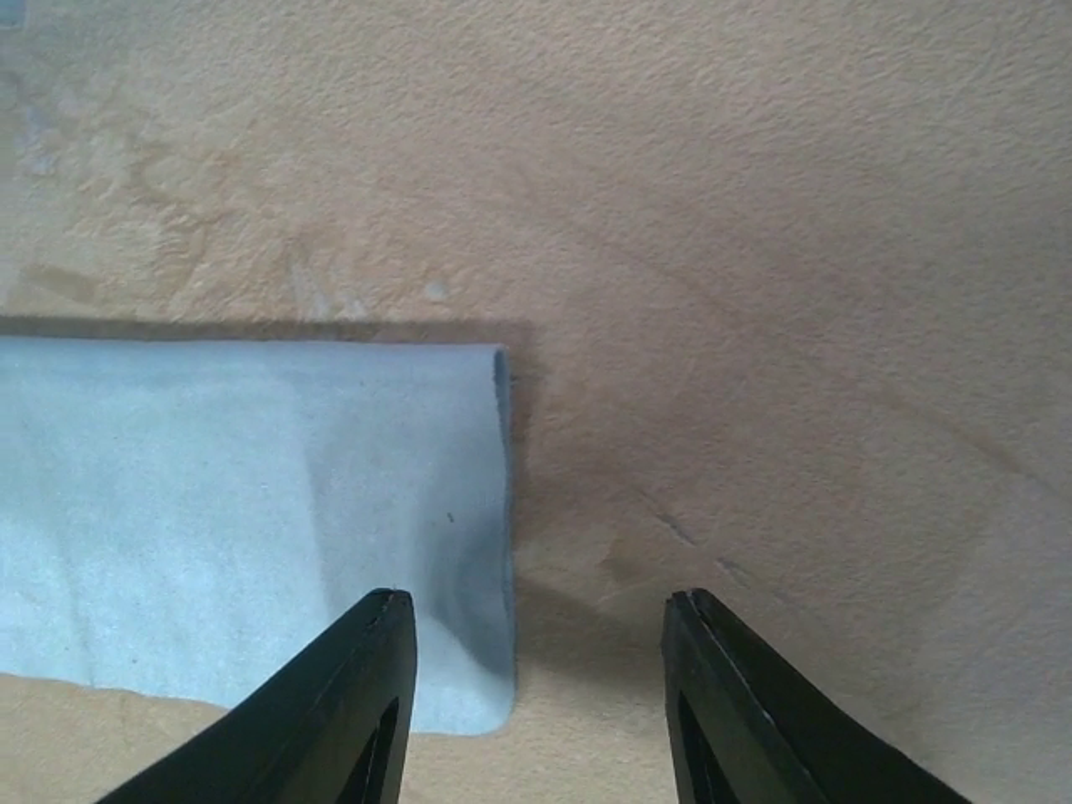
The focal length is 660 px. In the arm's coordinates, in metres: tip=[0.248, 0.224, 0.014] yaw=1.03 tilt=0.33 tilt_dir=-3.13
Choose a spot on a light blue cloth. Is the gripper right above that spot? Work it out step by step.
Light blue cloth: at (206, 498)
Going straight down, the gripper lands at: (547, 608)
Gap right in the image: about -0.058 m
Gap up in the image: about 0.014 m
Image right, in the arm's axes = (cos(yaw), sin(yaw)) = (cos(1.03), sin(1.03)) = (0.515, 0.857)
Image up, in the arm's axes = (-sin(yaw), cos(yaw)) = (-0.857, 0.515)
Move = gap right * image right + gap up * image up = -0.058 * (0.515, 0.857) + 0.014 * (-0.857, 0.515) = (-0.042, -0.042) m
Target = tip + move = (0.248, 0.224) + (-0.042, -0.042) = (0.206, 0.182) m
Length of the move = sqrt((-0.042)^2 + (-0.042)^2) = 0.059 m
Lined up (within 0.02 m)? 0.059 >= 0.02, so no
